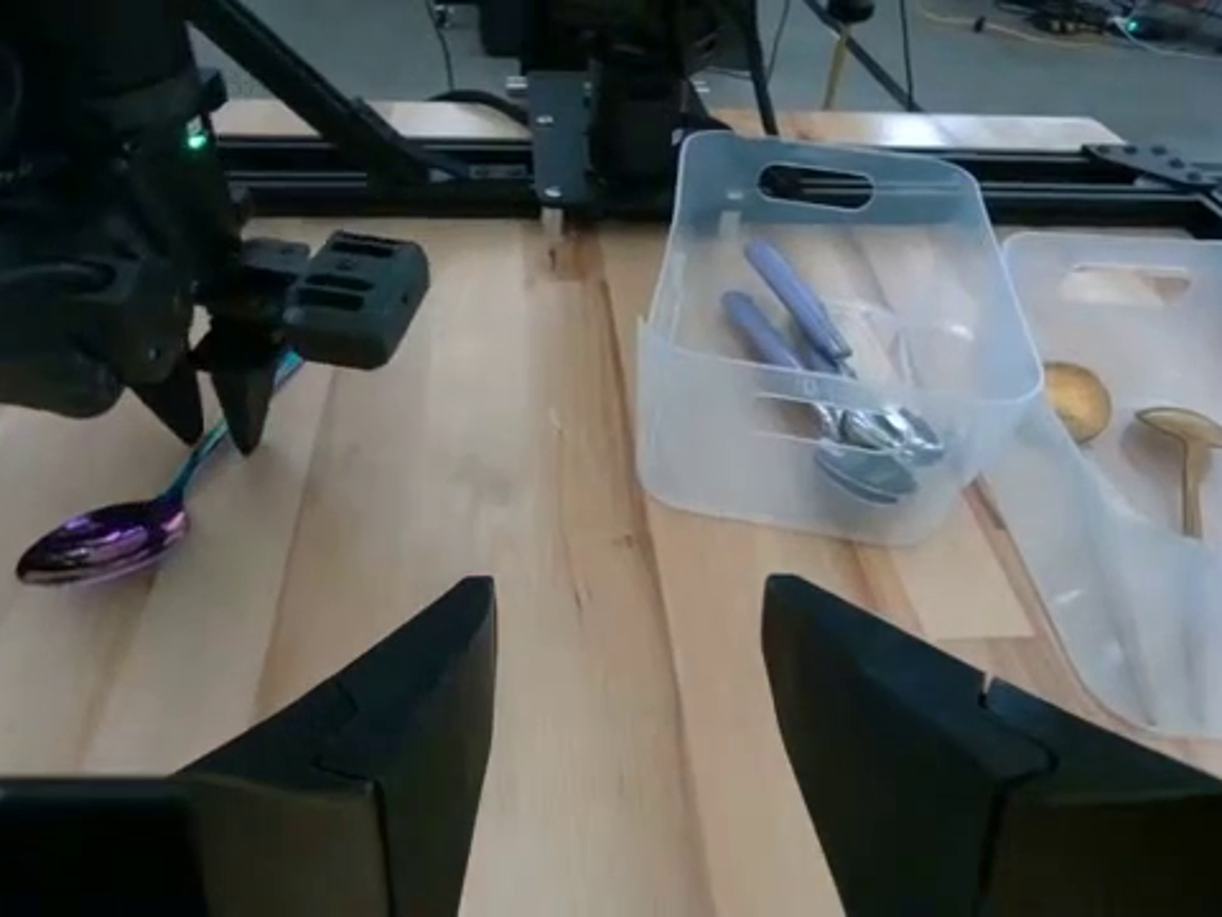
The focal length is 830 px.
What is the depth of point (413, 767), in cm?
6.4
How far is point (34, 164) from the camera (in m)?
0.243
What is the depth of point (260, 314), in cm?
30.0
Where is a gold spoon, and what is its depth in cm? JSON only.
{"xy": [1075, 393], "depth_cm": 37.3}
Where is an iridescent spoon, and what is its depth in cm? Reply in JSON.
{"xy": [108, 543], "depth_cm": 28.7}
